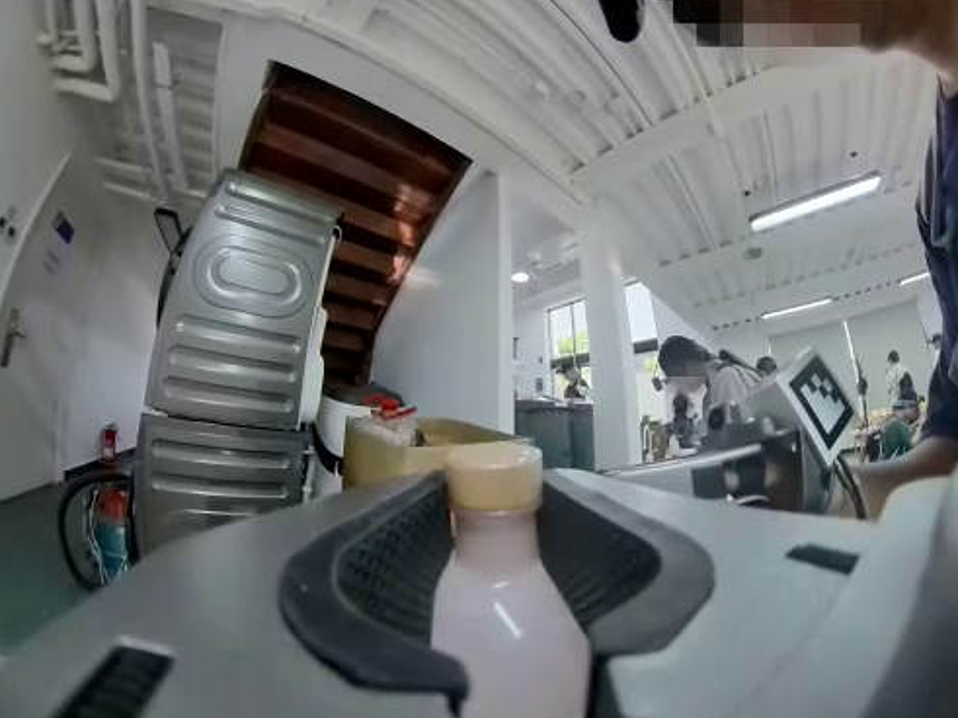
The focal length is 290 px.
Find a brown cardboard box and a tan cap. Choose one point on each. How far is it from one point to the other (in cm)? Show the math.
Brown cardboard box: at (371, 461), depth ≈ 85.7 cm
Tan cap: at (492, 475), depth ≈ 9.4 cm
Gap in the image plane ≈ 53.2 cm
Depth gap = 85.7 - 9.4 = 76.3 cm
Distance = √(gap in the image plane² + depth gap²) = √(53.2² + 76.3²) = 93.0 cm
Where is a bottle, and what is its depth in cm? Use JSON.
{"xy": [516, 605], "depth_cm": 8.0}
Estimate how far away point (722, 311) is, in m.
4.220
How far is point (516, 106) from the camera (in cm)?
144.0
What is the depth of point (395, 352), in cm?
215.3
